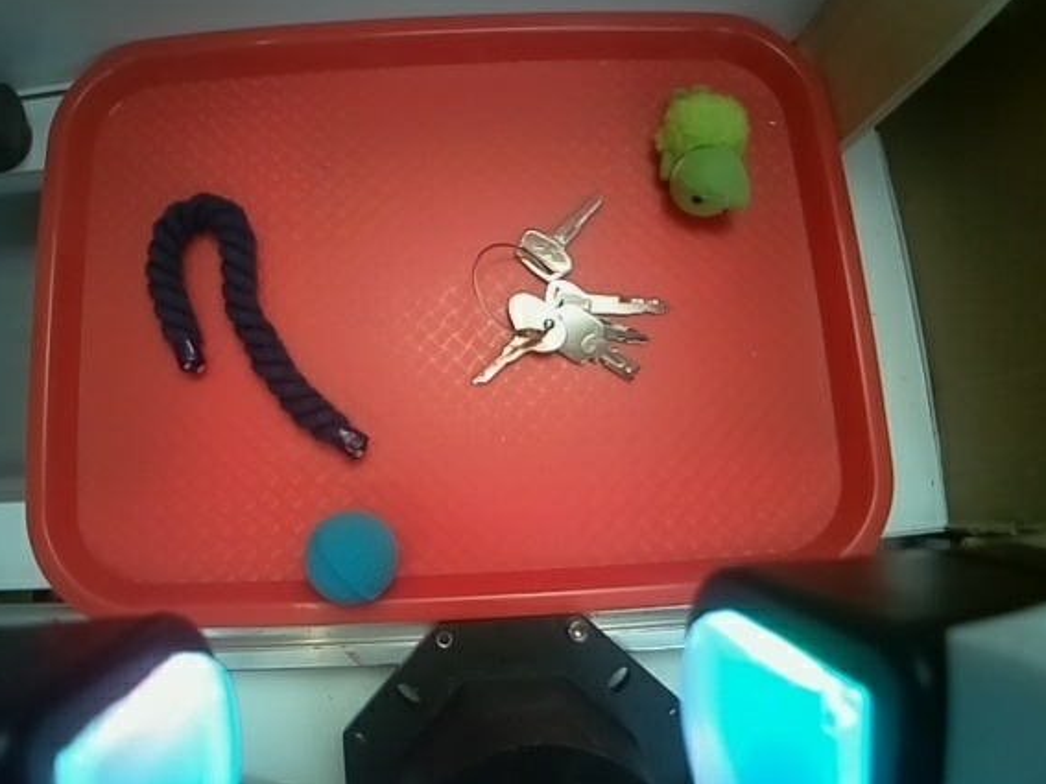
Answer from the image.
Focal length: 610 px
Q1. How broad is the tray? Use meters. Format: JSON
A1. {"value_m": 0.437}

